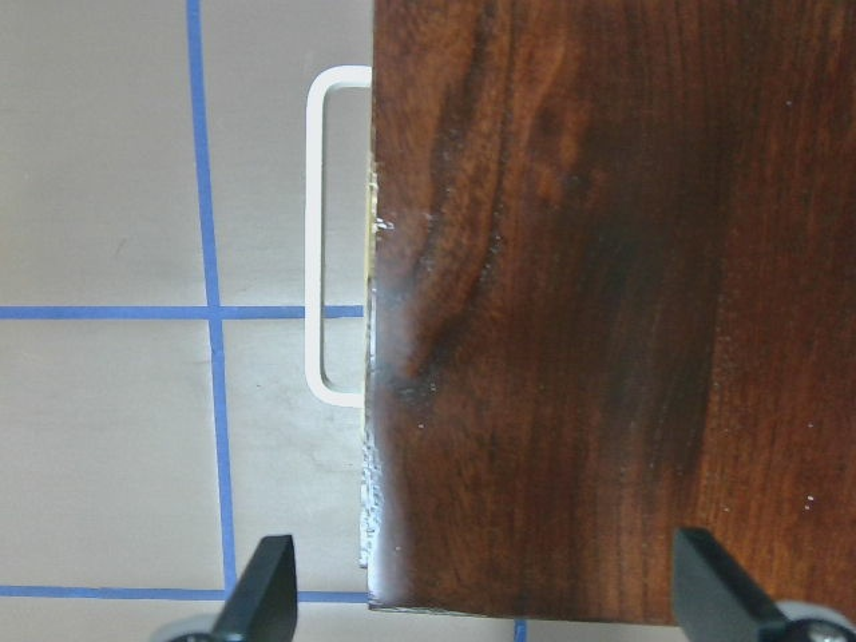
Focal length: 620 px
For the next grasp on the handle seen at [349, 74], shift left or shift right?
Left

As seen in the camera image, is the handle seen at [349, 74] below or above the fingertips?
Above

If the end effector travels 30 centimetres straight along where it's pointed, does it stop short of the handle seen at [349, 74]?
Nope

